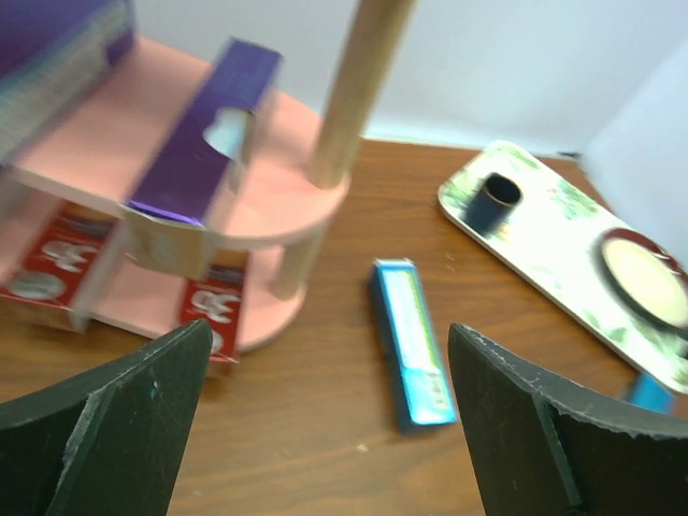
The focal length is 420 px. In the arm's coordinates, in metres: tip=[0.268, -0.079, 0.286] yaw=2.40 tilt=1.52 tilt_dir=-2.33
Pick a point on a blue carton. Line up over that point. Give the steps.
Blue carton: pixel (424, 402)
Spot straight below the gripper: (247, 484)
Offset right in the picture ≈ 0.155 m
Offset up in the picture ≈ 0.072 m
Picture right, in the arm's axes = (cos(yaw), sin(yaw)) = (cos(2.40), sin(2.40)) = (-0.737, 0.675)
Picture up, in the arm's axes = (-sin(yaw), cos(yaw)) = (-0.675, -0.737)
Move = offset right * picture right + offset up * picture up = 0.155 * (-0.737, 0.675) + 0.072 * (-0.675, -0.737) = (-0.163, 0.052) m
Target = tip + move = (0.268, -0.079) + (-0.163, 0.052) = (0.105, -0.027) m
Length of the move = sqrt((-0.163)^2 + 0.052^2) = 0.171 m
Lined up to begin with (within 0.02 m)? 0.171 >= 0.02, so no
